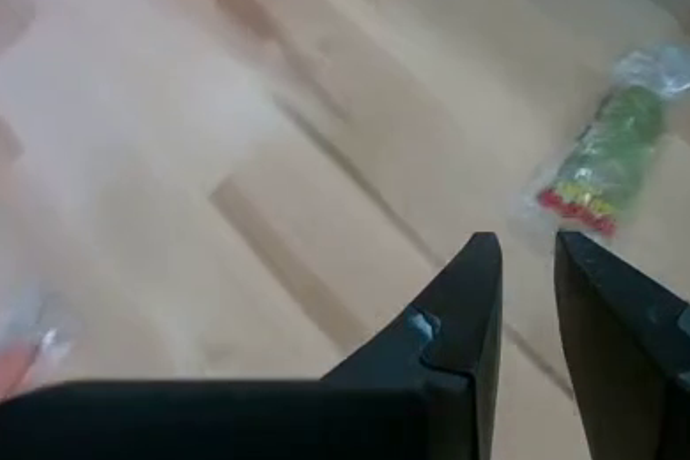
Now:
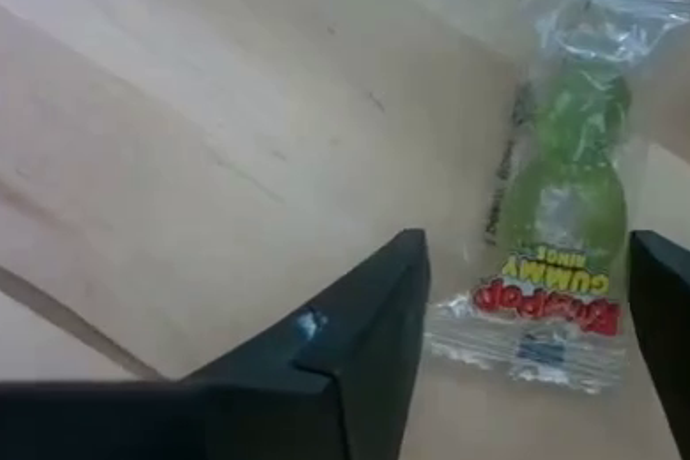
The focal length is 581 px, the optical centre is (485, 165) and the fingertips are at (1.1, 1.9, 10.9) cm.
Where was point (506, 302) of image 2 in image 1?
[553, 203]
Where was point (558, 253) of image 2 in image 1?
[589, 186]
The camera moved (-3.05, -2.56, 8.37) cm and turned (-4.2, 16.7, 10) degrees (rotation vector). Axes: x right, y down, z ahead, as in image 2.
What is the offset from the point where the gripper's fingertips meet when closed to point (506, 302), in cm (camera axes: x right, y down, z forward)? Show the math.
Same point in image 1: (553, 203)
Lens distortion: small
Corrected for the turn = (553, 203) rotated by (4.2, -16.7, -10) degrees = (385, 163)
Shift in y = 163 - 302 = -139 px
Pixels from centre = 163 - 165 = -2 px
Depth = (focal length × move down - pixels from centre × move ahead) / shift = (581 × (-2.56) - (-2) × 8.37) / (-139) = (-1487.36 - (-16.74)) / (-139) = -1470.62 / (-139) = 10.6 cm
Right of the camera = (x - centre x) × depth / focal length = (506 - 485) × 10.6 / 581 = 0.4 cm
Down from the camera = (y - centre y) × depth / focal length = (302 - 165) × 10.6 / 581 = 2.5 cm
From the fingertips = (right, down, depth) - fingertips = (0.4, 2.5, 10.6) - (1.1, 1.9, 10.9) = (-0.7, 0.6, -0.3) cm
Between the fingers? yes
